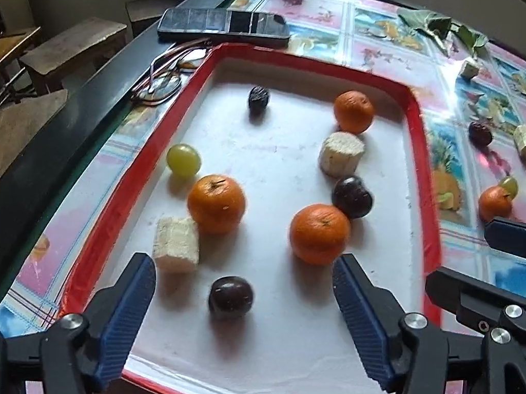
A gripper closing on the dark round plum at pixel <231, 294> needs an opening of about 23 millimeters.
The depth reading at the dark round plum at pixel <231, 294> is 151 millimeters.
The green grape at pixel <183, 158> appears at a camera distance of 215 millimeters.
